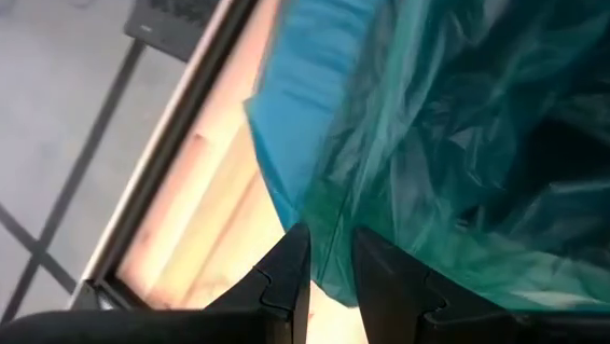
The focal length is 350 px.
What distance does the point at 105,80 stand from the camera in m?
1.48

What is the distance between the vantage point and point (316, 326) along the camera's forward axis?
1.126ft

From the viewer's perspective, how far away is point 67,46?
1.56 metres

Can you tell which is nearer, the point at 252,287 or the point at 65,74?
the point at 252,287

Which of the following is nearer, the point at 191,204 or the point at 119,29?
the point at 191,204

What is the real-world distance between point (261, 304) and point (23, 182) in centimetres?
203.6

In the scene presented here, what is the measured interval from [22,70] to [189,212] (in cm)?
181.7

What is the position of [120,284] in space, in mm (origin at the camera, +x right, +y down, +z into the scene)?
(-226, 137, 418)

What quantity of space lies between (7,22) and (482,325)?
2322mm

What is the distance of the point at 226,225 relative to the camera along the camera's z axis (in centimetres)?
38.1

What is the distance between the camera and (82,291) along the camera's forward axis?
1.366ft

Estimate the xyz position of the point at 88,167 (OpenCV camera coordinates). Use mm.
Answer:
(-929, -19, 1484)

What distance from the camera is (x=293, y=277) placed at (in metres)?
0.07

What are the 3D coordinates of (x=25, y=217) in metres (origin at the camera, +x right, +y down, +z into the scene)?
(-1.306, 0.211, 1.595)

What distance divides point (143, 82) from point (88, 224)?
64.9cm

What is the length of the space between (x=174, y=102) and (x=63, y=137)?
1477 mm

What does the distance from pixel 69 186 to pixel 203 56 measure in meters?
1.47

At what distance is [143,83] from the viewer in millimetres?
1411

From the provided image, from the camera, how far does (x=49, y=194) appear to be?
1.55 meters

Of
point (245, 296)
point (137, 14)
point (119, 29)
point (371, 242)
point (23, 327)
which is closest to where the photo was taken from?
point (23, 327)

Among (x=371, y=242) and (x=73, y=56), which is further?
(x=73, y=56)

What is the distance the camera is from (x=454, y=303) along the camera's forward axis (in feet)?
0.20

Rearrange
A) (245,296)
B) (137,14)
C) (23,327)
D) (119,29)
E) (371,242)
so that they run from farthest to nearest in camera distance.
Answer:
(119,29)
(137,14)
(371,242)
(245,296)
(23,327)
